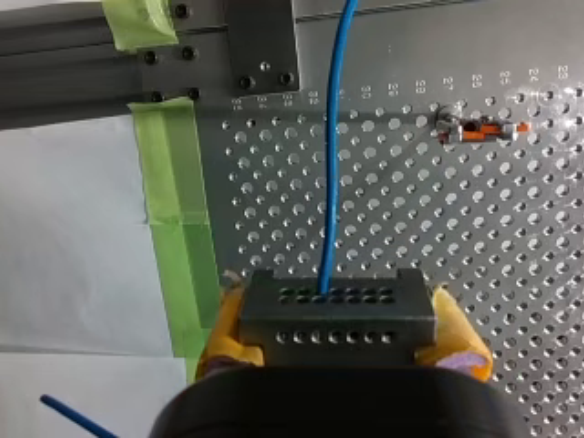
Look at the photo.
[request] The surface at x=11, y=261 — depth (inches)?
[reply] Approximately 19.5 inches.
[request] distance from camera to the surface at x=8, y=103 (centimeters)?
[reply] 46.7 centimeters or so.
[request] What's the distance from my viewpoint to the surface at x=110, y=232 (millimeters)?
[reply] That's 470 millimeters.
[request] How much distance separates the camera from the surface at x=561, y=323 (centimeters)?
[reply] 42.1 centimeters from the camera.
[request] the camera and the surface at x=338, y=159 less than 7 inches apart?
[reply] No.
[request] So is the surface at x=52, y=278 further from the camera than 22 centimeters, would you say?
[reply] Yes.
